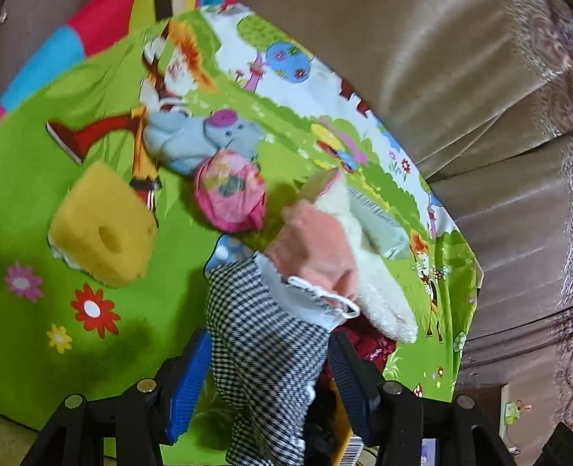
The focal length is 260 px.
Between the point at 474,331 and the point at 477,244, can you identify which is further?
the point at 474,331

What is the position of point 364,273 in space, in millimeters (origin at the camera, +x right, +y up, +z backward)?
(72, -35, -232)

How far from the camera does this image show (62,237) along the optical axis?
0.317ft

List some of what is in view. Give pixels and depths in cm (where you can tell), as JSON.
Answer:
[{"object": "pale blue plush", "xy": [195, 140], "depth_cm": 21.5}, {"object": "pink cloth", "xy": [311, 244], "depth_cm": 17.9}, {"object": "green cartoon mat", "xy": [15, 312]}, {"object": "black-and-white checked cloth", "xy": [268, 355], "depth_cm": 13.2}, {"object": "yellow sponge", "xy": [101, 226], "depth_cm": 11.3}]

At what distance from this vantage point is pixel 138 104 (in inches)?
7.32

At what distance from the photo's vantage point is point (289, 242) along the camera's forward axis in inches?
7.22

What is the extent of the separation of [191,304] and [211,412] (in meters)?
0.08

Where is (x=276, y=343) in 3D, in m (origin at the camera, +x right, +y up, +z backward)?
(-0.005, -0.062, -0.139)

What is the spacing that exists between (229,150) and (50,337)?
0.642ft

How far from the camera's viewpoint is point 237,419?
133 mm

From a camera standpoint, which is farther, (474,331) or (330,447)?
(474,331)

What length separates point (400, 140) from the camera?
2.011ft

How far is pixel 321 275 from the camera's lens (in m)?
0.19

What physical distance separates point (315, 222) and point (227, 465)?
0.629 ft

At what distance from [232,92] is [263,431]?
382mm

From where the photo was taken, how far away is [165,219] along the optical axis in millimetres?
191

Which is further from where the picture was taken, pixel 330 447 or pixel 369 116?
pixel 369 116

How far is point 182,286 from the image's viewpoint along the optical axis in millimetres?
177
